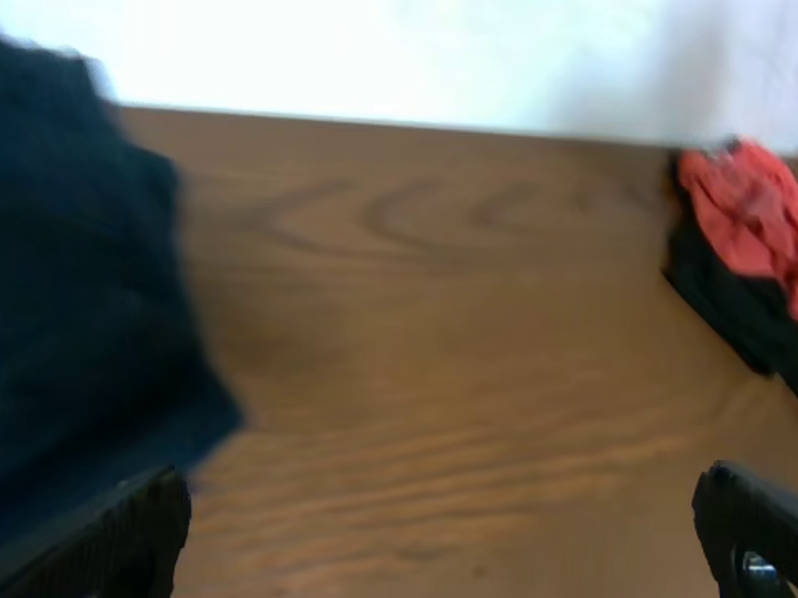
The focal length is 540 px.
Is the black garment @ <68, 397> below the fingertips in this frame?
No.
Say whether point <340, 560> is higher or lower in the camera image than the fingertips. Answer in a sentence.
In the camera image, point <340, 560> appears lower than the fingertips.
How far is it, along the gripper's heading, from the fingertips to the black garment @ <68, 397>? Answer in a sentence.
The forward offset of the black garment @ <68, 397> from the gripper's fingertips along the gripper's axis is 7.7 cm.
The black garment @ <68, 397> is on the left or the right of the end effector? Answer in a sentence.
To center on the black garment @ <68, 397>, the arm must translate left.
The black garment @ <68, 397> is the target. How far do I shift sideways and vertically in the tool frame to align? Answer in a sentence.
The alignment correction needed for the black garment @ <68, 397> in the tool frame is 12.6 cm left and 3.7 cm down.
